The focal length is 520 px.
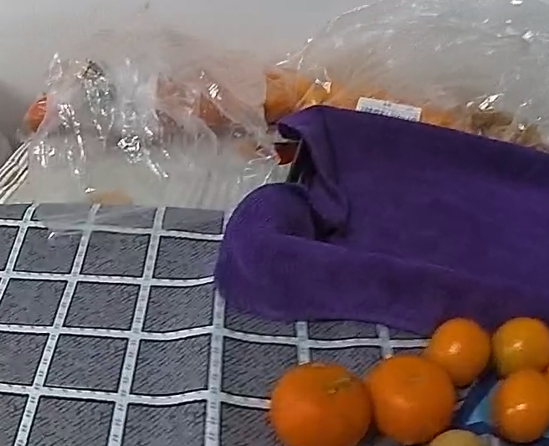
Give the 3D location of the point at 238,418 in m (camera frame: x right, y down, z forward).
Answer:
(-0.015, 0.081, 0.204)

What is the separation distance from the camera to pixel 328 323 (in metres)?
0.259

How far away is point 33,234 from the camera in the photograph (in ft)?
0.952

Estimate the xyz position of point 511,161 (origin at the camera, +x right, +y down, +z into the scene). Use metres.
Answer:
(0.197, -0.059, 0.400)

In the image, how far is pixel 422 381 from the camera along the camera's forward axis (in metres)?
0.198

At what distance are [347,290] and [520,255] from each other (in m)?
0.146

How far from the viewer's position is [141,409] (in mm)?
205

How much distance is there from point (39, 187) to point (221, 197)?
4.85 inches

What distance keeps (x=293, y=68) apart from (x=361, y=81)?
0.063 m

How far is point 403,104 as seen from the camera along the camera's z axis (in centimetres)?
44.6

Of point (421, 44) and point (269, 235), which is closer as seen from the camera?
point (269, 235)

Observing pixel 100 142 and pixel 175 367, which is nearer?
pixel 175 367

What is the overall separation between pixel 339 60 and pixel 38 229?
0.989 ft

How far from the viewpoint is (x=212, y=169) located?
347 millimetres

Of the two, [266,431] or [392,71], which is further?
[392,71]

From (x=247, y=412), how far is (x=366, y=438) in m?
0.053

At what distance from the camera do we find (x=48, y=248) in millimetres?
285

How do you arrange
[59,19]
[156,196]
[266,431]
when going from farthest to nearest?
1. [59,19]
2. [156,196]
3. [266,431]

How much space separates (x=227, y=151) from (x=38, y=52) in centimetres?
33.1

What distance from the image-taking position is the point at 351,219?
13.08 inches

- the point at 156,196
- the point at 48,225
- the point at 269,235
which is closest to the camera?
the point at 269,235

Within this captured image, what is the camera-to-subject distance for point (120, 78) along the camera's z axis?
37.7 centimetres

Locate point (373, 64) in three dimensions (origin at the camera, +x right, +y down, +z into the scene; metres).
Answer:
(0.090, -0.151, 0.462)
